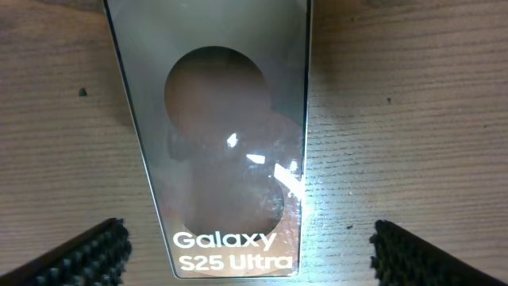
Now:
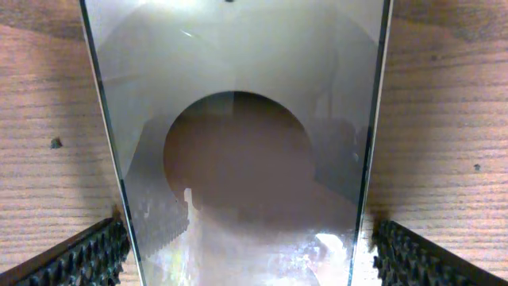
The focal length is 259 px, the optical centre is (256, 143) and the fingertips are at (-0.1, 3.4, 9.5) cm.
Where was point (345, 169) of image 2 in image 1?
[292, 102]
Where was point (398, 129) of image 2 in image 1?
[331, 73]
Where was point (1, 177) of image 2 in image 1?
[42, 121]
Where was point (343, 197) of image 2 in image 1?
[292, 121]
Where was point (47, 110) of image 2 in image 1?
[75, 66]
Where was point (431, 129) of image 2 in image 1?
[354, 73]
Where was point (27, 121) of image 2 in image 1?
[59, 76]
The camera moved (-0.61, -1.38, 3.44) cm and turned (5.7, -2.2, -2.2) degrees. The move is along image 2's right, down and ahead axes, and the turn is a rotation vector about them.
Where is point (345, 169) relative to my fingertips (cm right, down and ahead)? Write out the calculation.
In image 1: (292, 102)
Lens distortion: small
Without the rotation = (292, 102) rotated by (-5.7, 2.2, 2.2) degrees = (303, 130)
Shift in x = 303 - 345 = -42 px
Pixels from centre = 303 - 256 = 47 px
Depth = (focal length * move right - pixels from centre * move ahead) / shift = (259 * (-0.61) - 47 * 3.44) / (-42) = (-157.99 - 161.68) / (-42) = -319.67 / (-42) = 7.6 cm
Right of the camera = (x - centre x) * depth / focal length = (345 - 256) * 7.6 / 259 = 2.6 cm
Down from the camera = (y - centre y) * depth / focal length = (169 - 143) * 7.6 / 259 = 0.8 cm
From the fingertips = (right, down, depth) - fingertips = (2.6, 0.8, 7.6) - (-0.1, 3.4, 9.5) = (2.7, -2.6, -1.9) cm
Between the fingers? no
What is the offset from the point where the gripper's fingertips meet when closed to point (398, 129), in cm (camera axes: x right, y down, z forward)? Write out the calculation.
In image 1: (331, 73)
Lens distortion: small
Without the rotation = (331, 73) rotated by (-5.7, 2.2, 2.2) degrees = (342, 102)
Shift in x = 342 - 398 = -56 px
Pixels from centre = 342 - 256 = 86 px
Depth = (focal length * move right - pixels from centre * move ahead) / shift = (259 * (-0.61) - 86 * 3.44) / (-56) = (-157.99 - 295.84) / (-56) = -453.83 / (-56) = 8.1 cm
Right of the camera = (x - centre x) * depth / focal length = (398 - 256) * 8.1 / 259 = 4.4 cm
Down from the camera = (y - centre y) * depth / focal length = (129 - 143) * 8.1 / 259 = -0.4 cm
From the fingertips = (right, down, depth) - fingertips = (4.4, -0.4, 8.1) - (-0.1, 3.4, 9.5) = (4.5, -3.8, -1.4) cm
Between the fingers? no
